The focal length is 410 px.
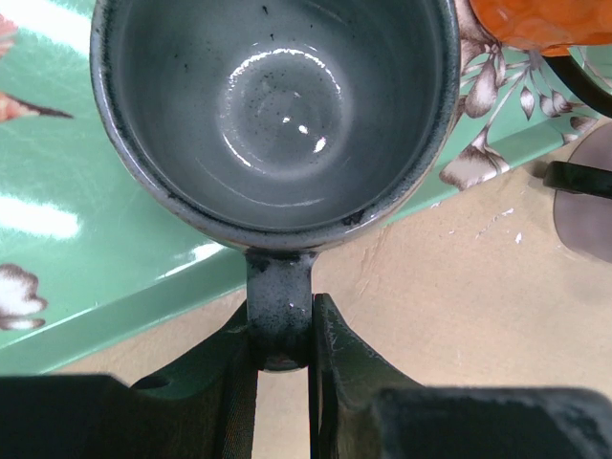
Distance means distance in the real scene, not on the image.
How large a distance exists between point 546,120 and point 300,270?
7.76 inches

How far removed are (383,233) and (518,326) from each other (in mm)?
137

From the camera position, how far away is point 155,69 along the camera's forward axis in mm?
107

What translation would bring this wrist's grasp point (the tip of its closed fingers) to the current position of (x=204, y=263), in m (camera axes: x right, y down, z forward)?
(-0.042, -0.011, 0.040)

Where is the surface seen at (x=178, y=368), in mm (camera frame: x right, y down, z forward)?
(-25, 27, 80)

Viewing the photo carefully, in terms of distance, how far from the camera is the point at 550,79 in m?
0.223

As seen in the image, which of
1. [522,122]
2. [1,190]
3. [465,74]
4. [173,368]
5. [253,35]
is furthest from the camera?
[522,122]

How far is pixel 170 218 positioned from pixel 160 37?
0.088 metres

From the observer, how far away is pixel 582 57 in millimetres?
225

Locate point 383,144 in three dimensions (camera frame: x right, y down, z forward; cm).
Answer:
(2.1, -2.3, 11.2)

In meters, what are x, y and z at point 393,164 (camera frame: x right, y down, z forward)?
(0.022, -0.016, 0.105)

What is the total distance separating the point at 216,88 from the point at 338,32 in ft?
0.125

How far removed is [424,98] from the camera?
0.330ft

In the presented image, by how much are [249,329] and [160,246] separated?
0.088 meters

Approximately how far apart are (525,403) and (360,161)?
0.091 metres

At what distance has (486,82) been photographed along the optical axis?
0.687 feet

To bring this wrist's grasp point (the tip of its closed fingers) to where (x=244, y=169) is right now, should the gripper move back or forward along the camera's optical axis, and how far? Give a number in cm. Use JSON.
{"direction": "back", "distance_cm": 2.3}

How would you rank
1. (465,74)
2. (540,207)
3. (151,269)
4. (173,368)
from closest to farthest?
(173,368)
(151,269)
(465,74)
(540,207)

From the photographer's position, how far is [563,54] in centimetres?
19.3

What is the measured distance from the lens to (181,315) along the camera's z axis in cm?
19.7

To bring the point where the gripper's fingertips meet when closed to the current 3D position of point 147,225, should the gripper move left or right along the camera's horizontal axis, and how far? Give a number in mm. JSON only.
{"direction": "left", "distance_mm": 63}

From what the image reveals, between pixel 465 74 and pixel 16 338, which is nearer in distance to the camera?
pixel 16 338

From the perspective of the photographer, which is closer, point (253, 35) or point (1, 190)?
point (253, 35)

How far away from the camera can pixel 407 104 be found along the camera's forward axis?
106 mm

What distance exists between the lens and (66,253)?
0.554 ft

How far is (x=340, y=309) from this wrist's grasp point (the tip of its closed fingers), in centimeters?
8.3

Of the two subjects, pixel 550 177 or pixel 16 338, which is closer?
pixel 16 338
